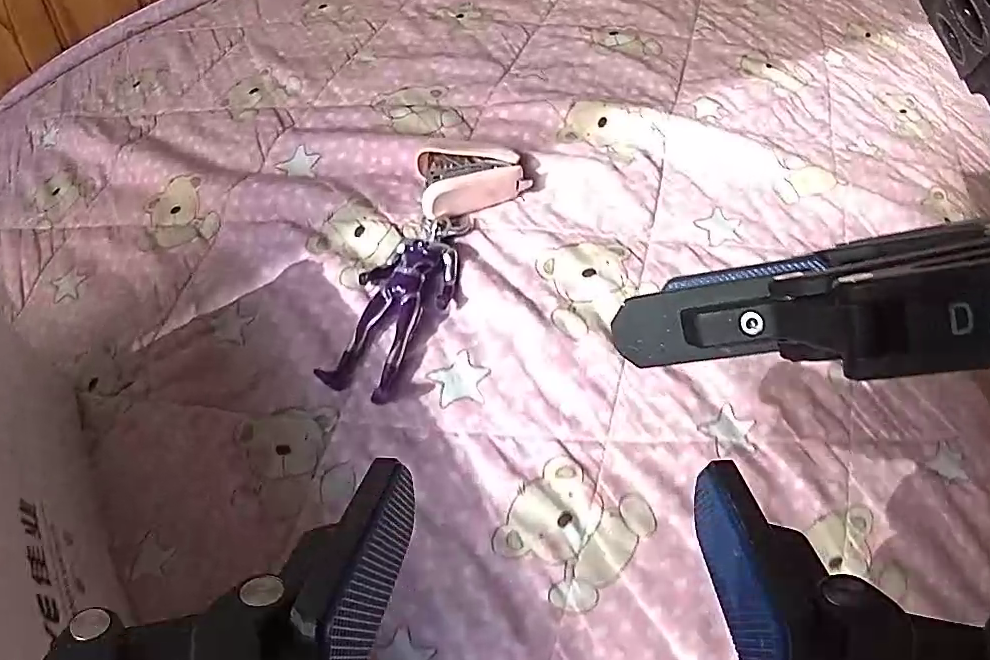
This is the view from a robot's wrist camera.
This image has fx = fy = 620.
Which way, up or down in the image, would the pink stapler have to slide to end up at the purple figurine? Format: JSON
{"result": "down"}
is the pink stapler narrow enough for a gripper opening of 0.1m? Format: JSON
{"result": true}
